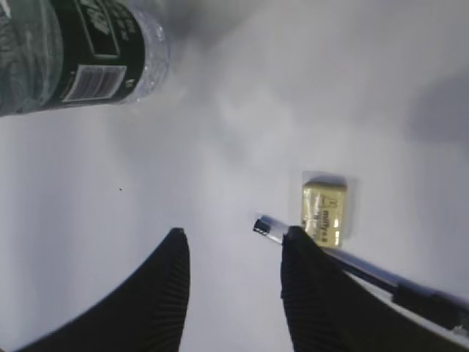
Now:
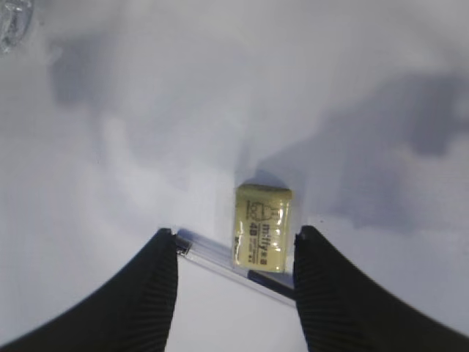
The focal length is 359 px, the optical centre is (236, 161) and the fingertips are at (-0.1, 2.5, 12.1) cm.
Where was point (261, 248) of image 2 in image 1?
[322, 229]
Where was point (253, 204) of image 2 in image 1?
[316, 196]
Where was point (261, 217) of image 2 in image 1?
[322, 205]
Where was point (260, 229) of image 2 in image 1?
[321, 214]
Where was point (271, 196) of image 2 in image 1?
[330, 190]
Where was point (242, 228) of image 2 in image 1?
[309, 214]
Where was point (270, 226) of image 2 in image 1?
[328, 212]
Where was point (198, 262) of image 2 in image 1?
[277, 240]
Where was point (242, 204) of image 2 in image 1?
[308, 196]
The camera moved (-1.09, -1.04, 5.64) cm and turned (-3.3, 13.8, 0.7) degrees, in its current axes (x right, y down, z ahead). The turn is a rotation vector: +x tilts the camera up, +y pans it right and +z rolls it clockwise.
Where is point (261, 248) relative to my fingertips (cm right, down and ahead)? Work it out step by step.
Match in image 1: (322, 229)
Lens distortion: small
With the camera's turn undone = (322, 229) rotated by (3.3, -13.8, -0.7) degrees = (234, 206)
Disparity in y = 206 − 248 = -42 px
Pixels from centre = 206 − 161 = 45 px
Depth = (focal length × move down − pixels from centre × move ahead) / disparity = (359 × (-1.04) − 45 × 5.64) / (-42) = (-373.36 − 253.8) / (-42) = -627.16 / (-42) = 14.9 cm
Right of the camera = (x − centre x) × depth / focal length = (261 − 236) × 14.9 / 359 = 1.0 cm
Down from the camera = (y − centre y) × depth / focal length = (248 − 161) × 14.9 / 359 = 3.6 cm
Offset = (right, down, depth) − fingertips = (1.0, 3.6, 14.9) − (-0.1, 2.5, 12.1) = (1.1, 1.1, 2.8) cm
Is that point where the fingertips would close? no
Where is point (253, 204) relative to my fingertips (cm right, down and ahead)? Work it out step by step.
Match in image 1: (316, 196)
Lens distortion: small
With the camera's turn undone = (316, 196) rotated by (3.3, -13.8, -0.7) degrees = (228, 174)
Disparity in y = 174 − 204 = -30 px
Pixels from centre = 174 − 161 = 13 px
Depth = (focal length × move down − pixels from centre × move ahead) / disparity = (359 × (-1.04) − 13 × 5.64) / (-30) = (-373.36 − 73.32) / (-30) = -446.68 / (-30) = 14.9 cm
Right of the camera = (x − centre x) × depth / focal length = (253 − 236) × 14.9 / 359 = 0.7 cm
Down from the camera = (y − centre y) × depth / focal length = (204 − 161) × 14.9 / 359 = 1.8 cm
Offset = (right, down, depth) − fingertips = (0.7, 1.8, 14.9) − (-0.1, 2.5, 12.1) = (0.8, -0.7, 2.8) cm
Is that point where the fingertips would close? no
